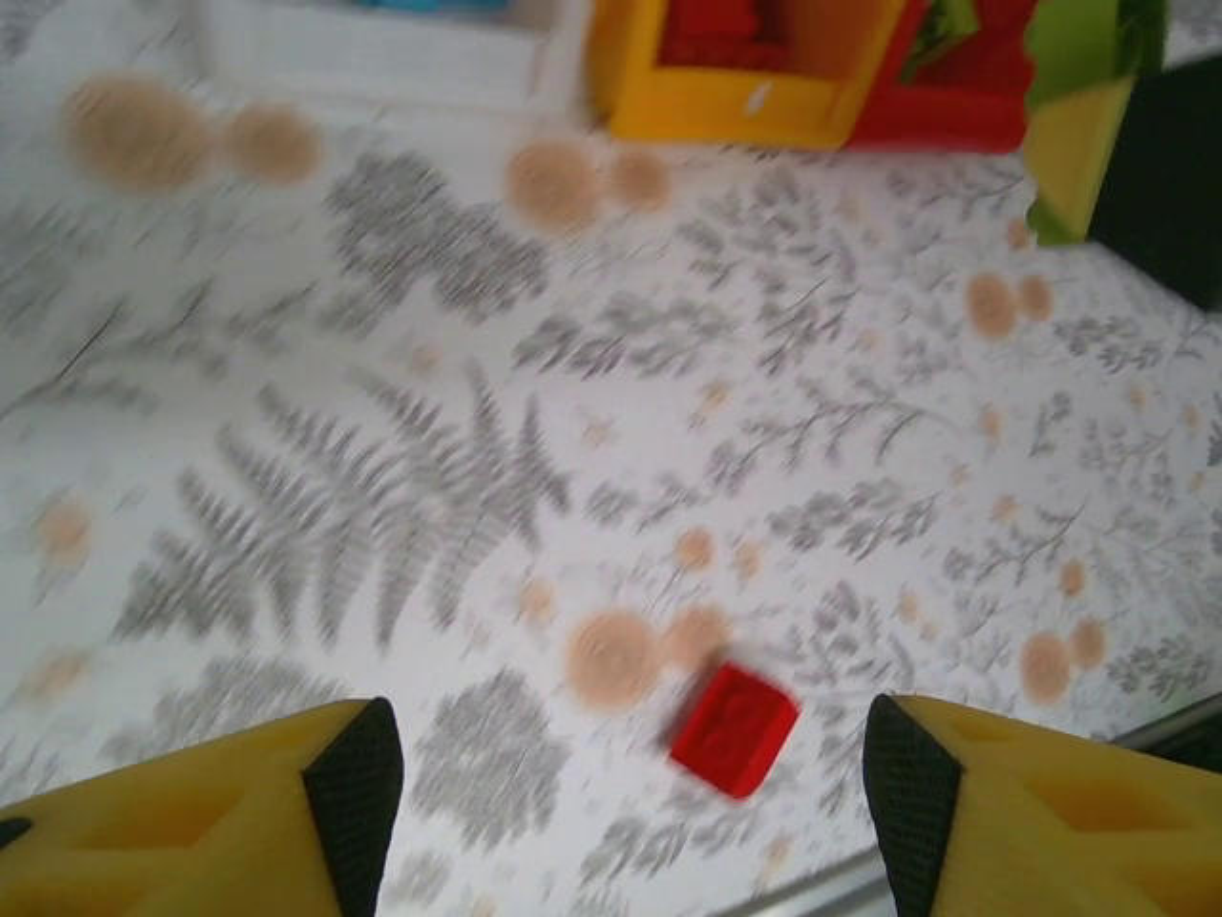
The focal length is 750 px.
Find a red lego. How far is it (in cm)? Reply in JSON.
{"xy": [732, 740], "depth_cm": 29.2}
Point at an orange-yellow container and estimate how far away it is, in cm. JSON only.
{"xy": [646, 100], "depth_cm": 28.4}
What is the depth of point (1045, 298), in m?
0.436
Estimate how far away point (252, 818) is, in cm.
6.3
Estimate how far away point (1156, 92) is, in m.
0.157
